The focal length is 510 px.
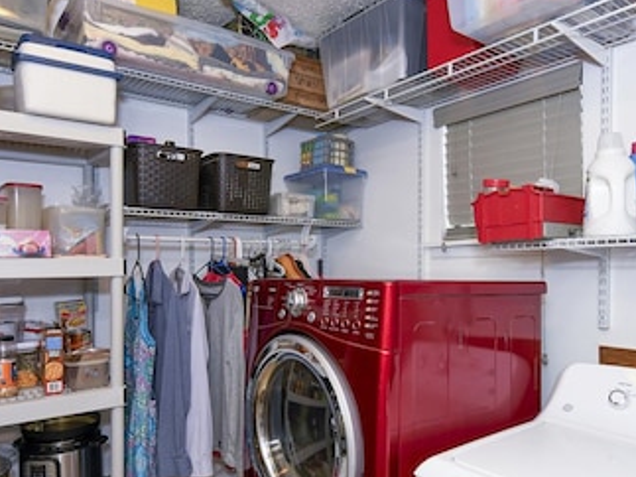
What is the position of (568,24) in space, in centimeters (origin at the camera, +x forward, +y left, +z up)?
(151, -72, 61)

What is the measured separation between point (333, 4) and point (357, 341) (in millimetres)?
1524

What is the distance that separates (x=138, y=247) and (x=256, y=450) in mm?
1083

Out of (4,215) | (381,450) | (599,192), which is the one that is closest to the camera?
(381,450)

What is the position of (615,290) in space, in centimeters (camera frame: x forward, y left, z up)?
(168, -98, -18)

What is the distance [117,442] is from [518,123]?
1.90 m

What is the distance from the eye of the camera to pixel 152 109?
8.01 ft

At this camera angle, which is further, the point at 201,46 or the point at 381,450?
the point at 201,46

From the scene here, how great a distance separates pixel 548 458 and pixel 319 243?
6.25 ft

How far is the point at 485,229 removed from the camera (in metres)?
1.67

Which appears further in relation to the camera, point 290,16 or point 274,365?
point 290,16

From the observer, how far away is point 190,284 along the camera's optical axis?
2.19m

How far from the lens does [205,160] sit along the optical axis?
2.27m

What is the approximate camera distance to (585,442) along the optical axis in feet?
4.13

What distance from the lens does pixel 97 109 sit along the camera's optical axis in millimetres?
1732

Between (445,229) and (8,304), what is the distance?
5.97 ft

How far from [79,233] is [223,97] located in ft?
2.69

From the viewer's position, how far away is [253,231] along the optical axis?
272cm

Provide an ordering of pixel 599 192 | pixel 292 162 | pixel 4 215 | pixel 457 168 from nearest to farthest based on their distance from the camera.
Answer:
pixel 599 192
pixel 4 215
pixel 457 168
pixel 292 162

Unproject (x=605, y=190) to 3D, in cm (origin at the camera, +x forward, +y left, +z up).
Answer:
(147, -82, 13)

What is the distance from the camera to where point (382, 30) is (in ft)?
6.82

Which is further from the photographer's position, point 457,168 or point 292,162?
point 292,162

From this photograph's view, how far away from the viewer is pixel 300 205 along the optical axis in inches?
97.7
